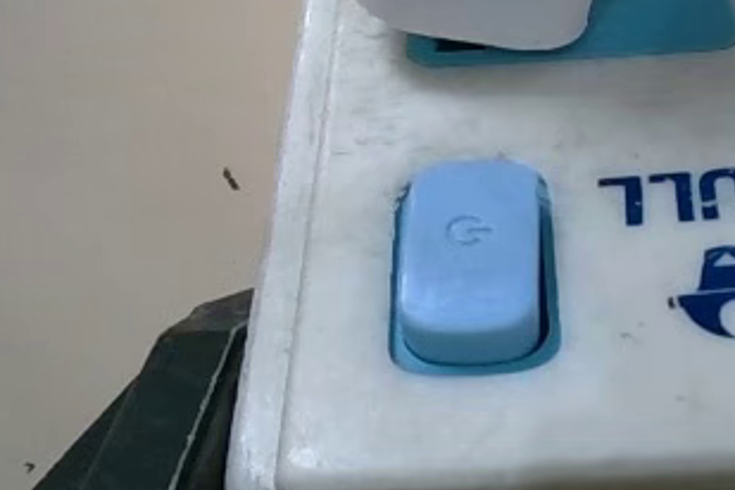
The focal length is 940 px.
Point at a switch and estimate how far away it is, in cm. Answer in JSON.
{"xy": [469, 215], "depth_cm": 7.1}
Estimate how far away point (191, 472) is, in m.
0.064
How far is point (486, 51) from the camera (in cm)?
8.6
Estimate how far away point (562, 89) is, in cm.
8.3
